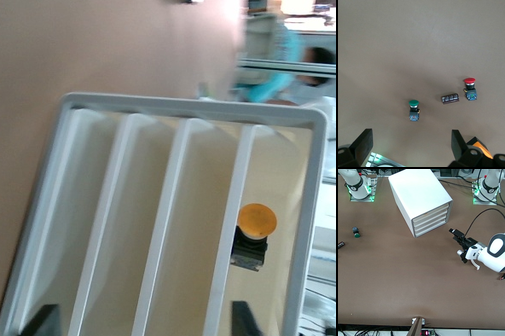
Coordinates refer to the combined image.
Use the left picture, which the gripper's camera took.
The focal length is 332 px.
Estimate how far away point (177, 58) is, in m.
0.719
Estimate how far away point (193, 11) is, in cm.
75.8
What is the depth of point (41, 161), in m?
0.375
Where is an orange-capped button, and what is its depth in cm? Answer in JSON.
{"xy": [256, 229], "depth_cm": 32.1}
